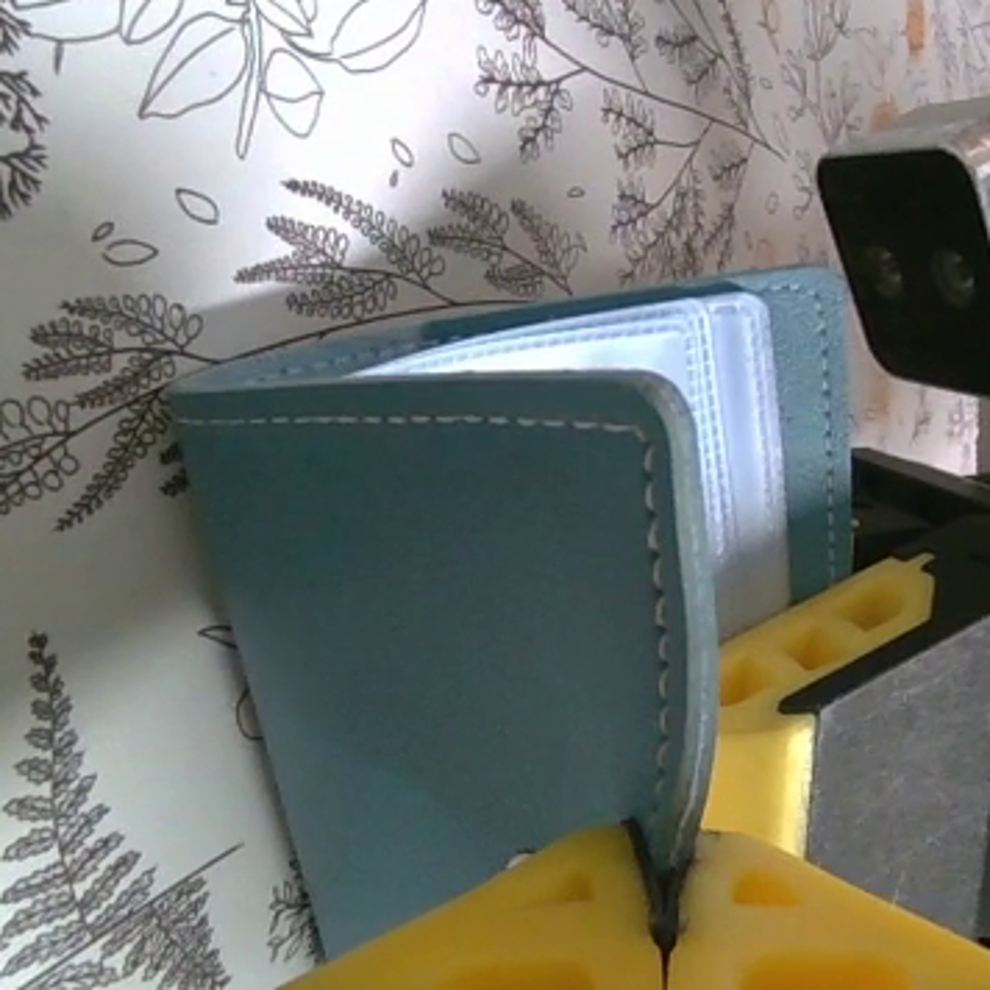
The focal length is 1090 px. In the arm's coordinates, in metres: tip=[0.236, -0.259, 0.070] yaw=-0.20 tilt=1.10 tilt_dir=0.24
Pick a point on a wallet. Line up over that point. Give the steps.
Wallet: at (493, 532)
Where the gripper would land: (416, 835)
Gap right in the picture ≈ -0.010 m, ignoring height (the point only appears right of the landing spot because of the viewpoint)
Gap up in the picture ≈ 0.032 m
Picture right, in the arm's axes = (cos(yaw), sin(yaw)) = (cos(-0.20), sin(-0.20)) = (0.980, -0.199)
Picture up, in the arm's axes = (-sin(yaw), cos(yaw)) = (0.199, 0.980)
Move = gap right × picture right + gap up × picture up = -0.010 × (0.980, -0.199) + 0.032 × (0.199, 0.980) = (-0.003, 0.033) m
Target = tip + move = (0.236, -0.259) + (-0.003, 0.033) = (0.233, -0.226) m
Distance to move = √((-0.003)² + 0.033²) = 0.033 m
Lined up already (within 0.02 m)? 0.033 ≥ 0.02, so no
